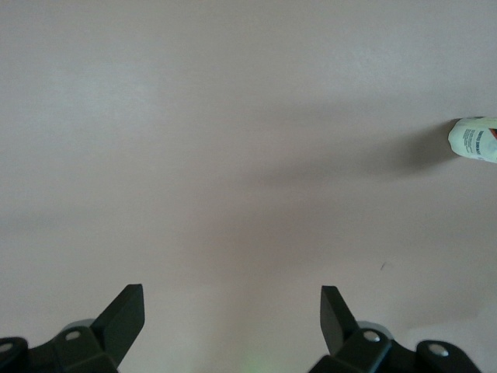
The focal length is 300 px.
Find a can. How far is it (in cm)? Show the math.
Location: (474, 140)
Edges: (472, 117), (472, 158)
Apparent size = 158 - 117 = 41 px
Real size ≈ 7.3 cm
Depth = focal length × real size / apparent size = 300 × 7.3 / 41 = 53.4 cm
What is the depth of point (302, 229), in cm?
58.5
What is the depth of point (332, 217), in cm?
58.5
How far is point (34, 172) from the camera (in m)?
0.496
